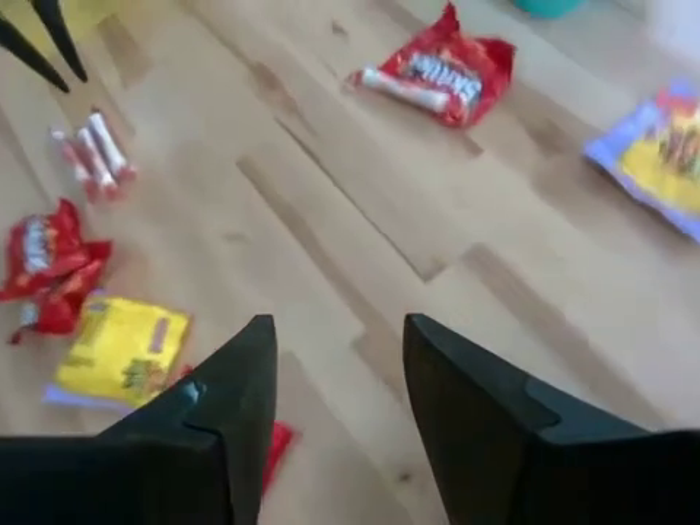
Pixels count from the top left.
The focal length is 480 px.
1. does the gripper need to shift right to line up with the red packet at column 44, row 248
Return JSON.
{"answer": false}
